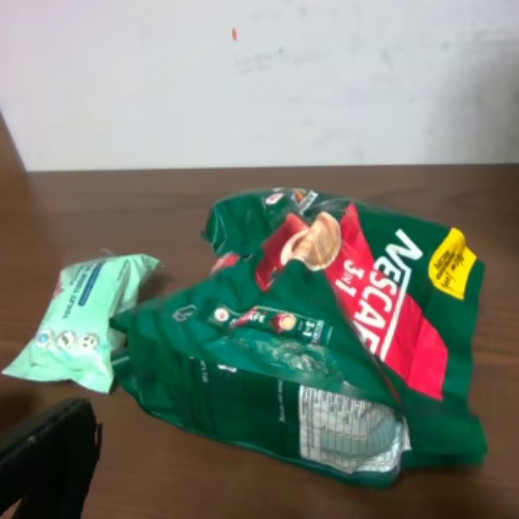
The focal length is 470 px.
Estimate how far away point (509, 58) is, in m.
0.527
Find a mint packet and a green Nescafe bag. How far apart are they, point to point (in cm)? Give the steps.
Mint packet: at (75, 339), depth ~ 32.7 cm
Green Nescafe bag: at (300, 359), depth ~ 23.3 cm
Difference in the image plane ~ 16.4 cm
Depth difference = 32.7 - 23.3 = 9.4 cm
Total distance = sqrt(difference in the image plane**2 + depth difference**2) = sqrt(16.4**2 + 9.4**2) = 18.9 cm
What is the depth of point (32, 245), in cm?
50.5
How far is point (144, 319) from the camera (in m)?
0.266
